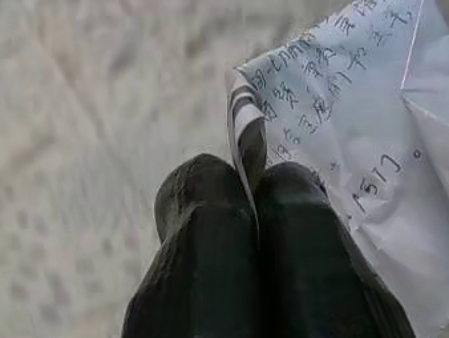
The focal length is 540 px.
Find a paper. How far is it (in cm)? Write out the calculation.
Position in the image: (367, 99)
Edge pixels: (314, 28), (439, 331)
Apparent size = √((439 - 314)² + (331 - 28)²) = 328 px
Physical size ≈ 7.2 cm
Distance from the camera = focal length · physical size / apparent size = 540 · 7.2 / 328 = 11.9 cm
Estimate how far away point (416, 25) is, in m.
0.122
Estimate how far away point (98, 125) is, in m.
0.364
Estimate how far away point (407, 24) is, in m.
0.122
